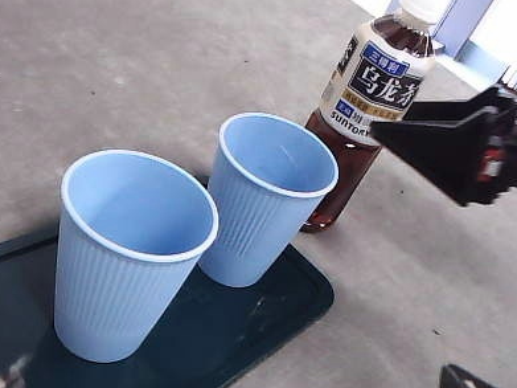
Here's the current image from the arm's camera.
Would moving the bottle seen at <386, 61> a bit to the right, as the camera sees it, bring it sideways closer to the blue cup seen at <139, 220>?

no

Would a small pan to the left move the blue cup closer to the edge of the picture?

no

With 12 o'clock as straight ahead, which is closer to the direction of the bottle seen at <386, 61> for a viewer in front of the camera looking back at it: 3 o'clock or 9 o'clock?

9 o'clock

